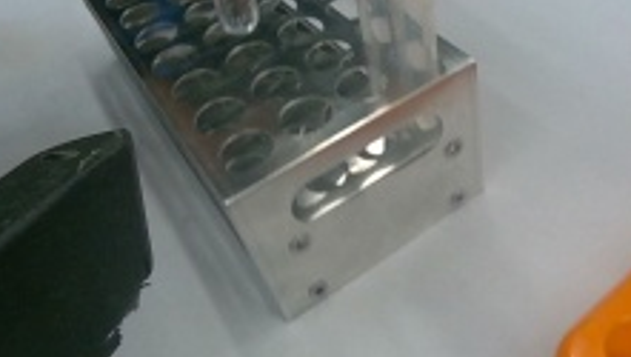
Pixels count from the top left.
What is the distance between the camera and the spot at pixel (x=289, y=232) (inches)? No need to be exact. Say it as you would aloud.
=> Nine inches.
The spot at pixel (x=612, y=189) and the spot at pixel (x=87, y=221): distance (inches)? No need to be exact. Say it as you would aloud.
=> Nine inches.
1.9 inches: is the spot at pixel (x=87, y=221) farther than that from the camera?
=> Yep.
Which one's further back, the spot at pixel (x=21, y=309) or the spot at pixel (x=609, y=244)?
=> The spot at pixel (x=609, y=244).
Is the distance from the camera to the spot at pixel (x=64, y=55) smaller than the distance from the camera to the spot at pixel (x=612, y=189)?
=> Nope.
